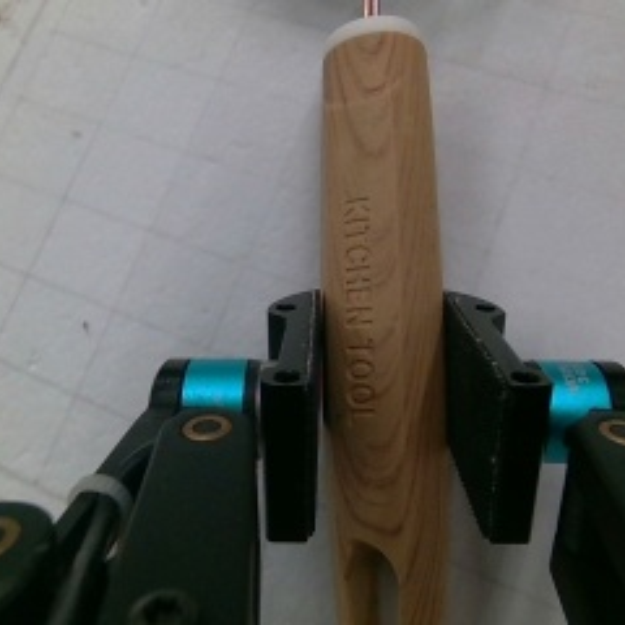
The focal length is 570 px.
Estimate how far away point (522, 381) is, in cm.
7.1
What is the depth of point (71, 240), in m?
0.130
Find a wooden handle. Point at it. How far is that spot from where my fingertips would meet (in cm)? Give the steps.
Where the fingertips would meet: at (374, 350), depth ≈ 11.4 cm
Wooden handle: at (378, 196), depth ≈ 9.2 cm
Ahead = object depth − fingertip depth = 9.2 − 11.4 = -2.2 cm
Right of the fingertips ≈ -0.1 cm
Down from the fingertips ≈ -2.6 cm
Distance = √(ahead² + right² + down²) = √((-2.2)² + (-0.1)² + (-2.6)²) = 3.4 cm
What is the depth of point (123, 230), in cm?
12.9
